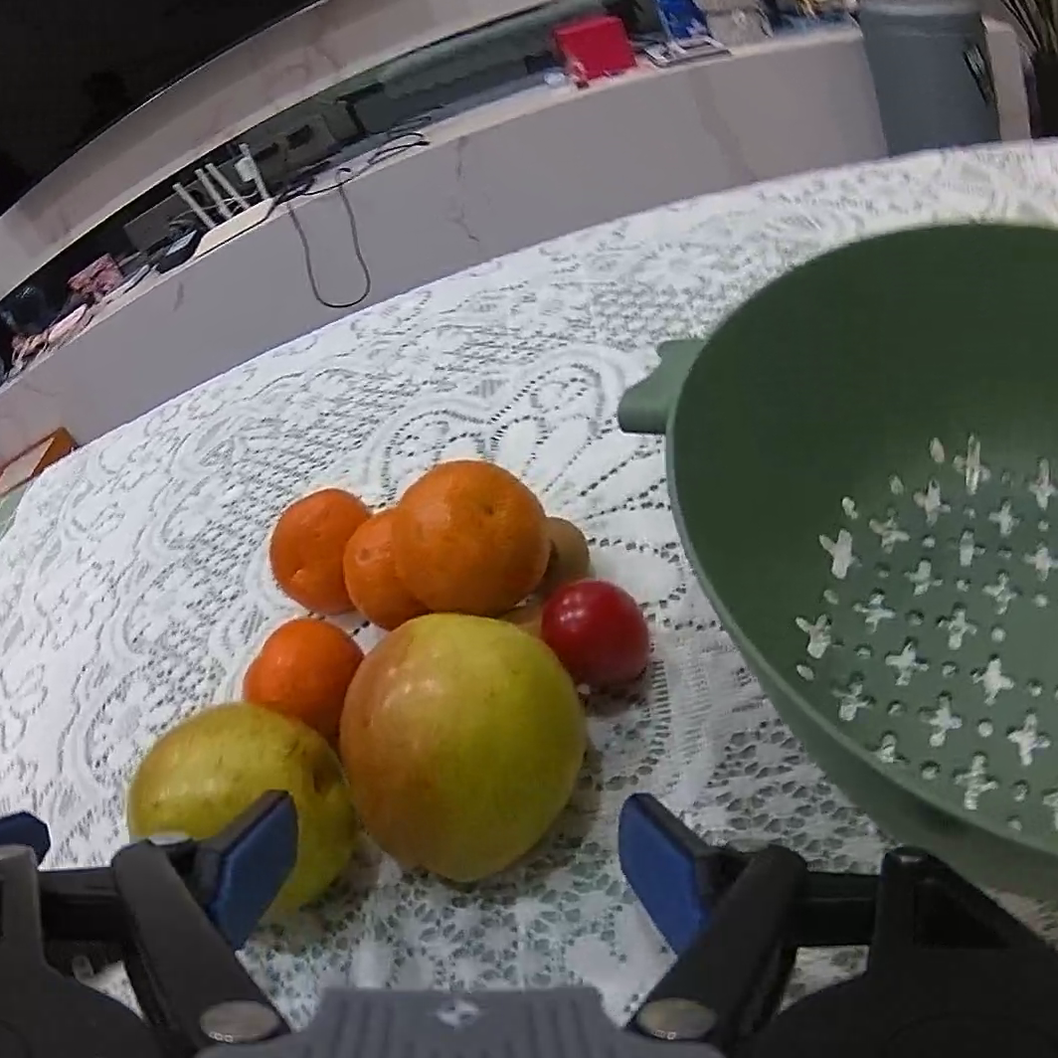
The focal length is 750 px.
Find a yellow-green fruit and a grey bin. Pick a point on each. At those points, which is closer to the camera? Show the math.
Yellow-green fruit: pixel (462, 730), depth ≈ 16.7 cm
Grey bin: pixel (932, 75), depth ≈ 80.5 cm
Comparison: 16.7 < 80.5
Answer: yellow-green fruit
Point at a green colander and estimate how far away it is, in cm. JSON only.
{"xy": [966, 464], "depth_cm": 19.9}
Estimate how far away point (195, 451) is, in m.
0.456
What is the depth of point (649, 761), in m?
0.200
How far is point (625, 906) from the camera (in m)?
0.177
